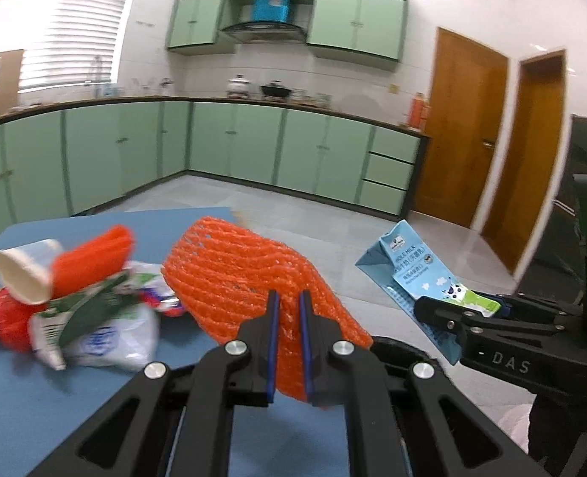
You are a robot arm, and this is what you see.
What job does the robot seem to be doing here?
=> Clearing trash into a bin
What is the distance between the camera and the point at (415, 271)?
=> 18.0 cm.
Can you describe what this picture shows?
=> A black gripper holds a piece of orange netting over a blue-covered table in a kitchen with green cabinets, while another robot arm on the right holds a blue wrapper.
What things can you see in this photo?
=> Orange netting, blue wrapper, assorted packaging, blue-covered table, black bin, robot grippers, green cabinets, wooden doors
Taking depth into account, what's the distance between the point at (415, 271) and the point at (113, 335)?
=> 26.4 cm.
